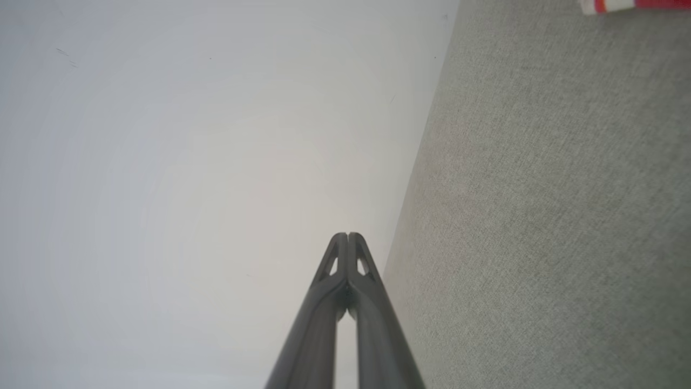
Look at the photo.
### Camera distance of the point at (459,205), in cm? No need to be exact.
24 centimeters.

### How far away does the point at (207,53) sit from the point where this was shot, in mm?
417 millimeters.

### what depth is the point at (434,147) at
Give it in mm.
310 millimeters.

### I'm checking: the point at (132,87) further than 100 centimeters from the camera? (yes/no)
No.

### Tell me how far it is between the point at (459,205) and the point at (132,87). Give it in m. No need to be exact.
0.51 meters.

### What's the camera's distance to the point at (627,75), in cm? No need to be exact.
11 centimeters.

